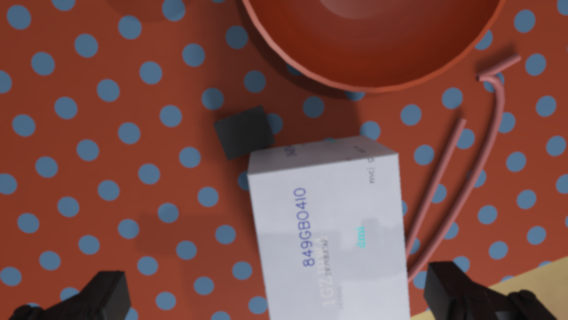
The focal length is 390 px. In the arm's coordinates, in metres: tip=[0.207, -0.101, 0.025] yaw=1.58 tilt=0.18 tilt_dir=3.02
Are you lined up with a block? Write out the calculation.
Block: pixel (244, 132)
Spot straight below the gripper: (272, 208)
Error right in the image ~ -0.018 m
Error up in the image ~ 0.035 m
Image right, in the arm's axes = (cos(yaw), sin(yaw)) = (cos(1.58), sin(1.58)) = (-0.009, 1.000)
Image up, in the arm's axes = (-sin(yaw), cos(yaw)) = (-1.000, -0.009)
Move = error right * image right + error up * image up = -0.018 * (-0.009, 1.000) + 0.035 * (-1.000, -0.009) = (-0.035, -0.018) m
Target = tip + move = (0.207, -0.101) + (-0.035, -0.018) = (0.172, -0.119) m
Length of the move = sqrt((-0.035)**2 + (-0.018)**2) = 0.039 m
Lined up (within 0.02 m)? 0.039 >= 0.02, so no
